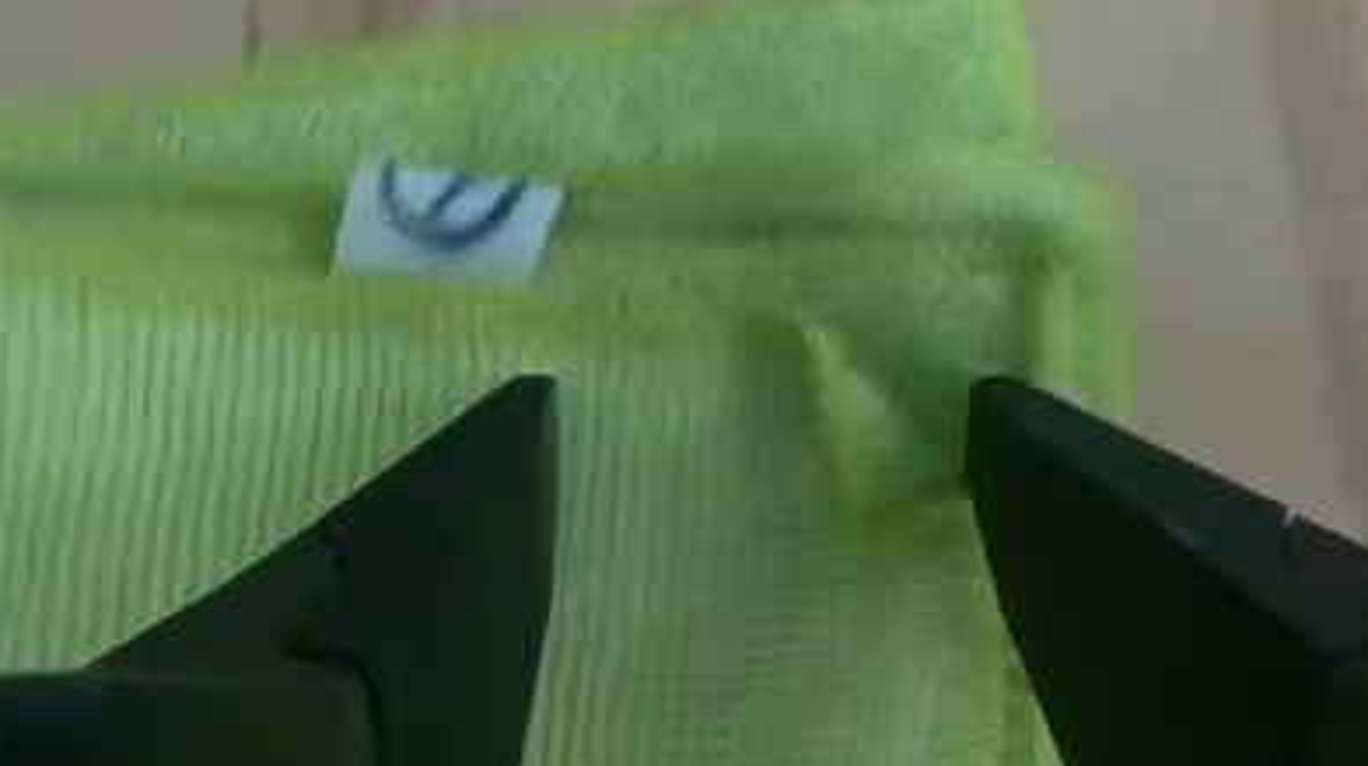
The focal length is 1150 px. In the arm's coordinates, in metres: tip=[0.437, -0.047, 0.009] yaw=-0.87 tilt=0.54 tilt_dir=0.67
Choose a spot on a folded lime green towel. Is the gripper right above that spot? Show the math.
Folded lime green towel: pixel (309, 445)
Where the gripper would land: (780, 424)
Offset right in the image ≈ -0.049 m
Offset up in the image ≈ -0.002 m
Image right, in the arm's axes = (cos(yaw), sin(yaw)) = (cos(-0.87), sin(-0.87)) = (0.645, -0.764)
Image up, in the arm's axes = (-sin(yaw), cos(yaw)) = (0.764, 0.645)
Move = offset right × image right + offset up × image up = -0.049 × (0.645, -0.764) + (-0.002) × (0.764, 0.645) = (-0.033, 0.036) m
New position = tip + move = (0.437, -0.047) + (-0.033, 0.036) = (0.404, -0.011) m
Distance to move = √((-0.033)² + 0.036²) = 0.049 m
Lined up (within 0.02 m)? 0.049 ≥ 0.02, so no
